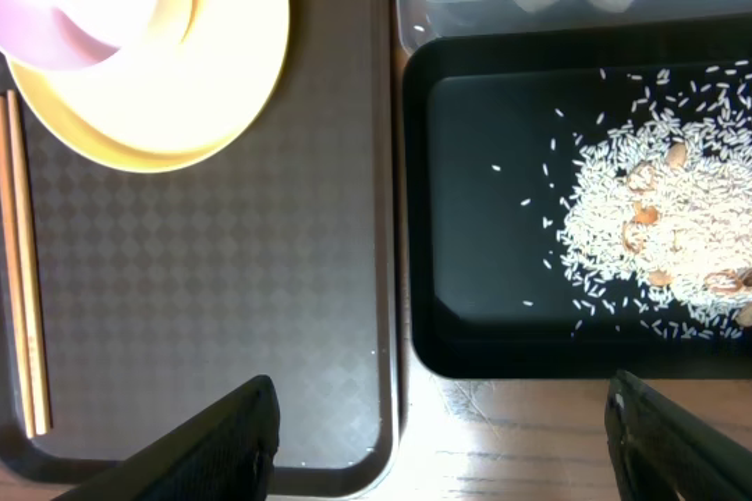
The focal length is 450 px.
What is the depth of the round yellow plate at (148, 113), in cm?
28.9
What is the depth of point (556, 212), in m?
0.279
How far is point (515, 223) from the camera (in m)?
0.282
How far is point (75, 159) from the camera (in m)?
0.305
